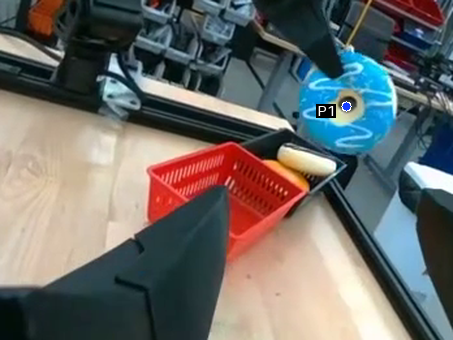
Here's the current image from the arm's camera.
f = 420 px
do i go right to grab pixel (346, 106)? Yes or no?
yes

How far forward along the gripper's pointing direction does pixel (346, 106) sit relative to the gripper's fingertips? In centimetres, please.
23.7 cm

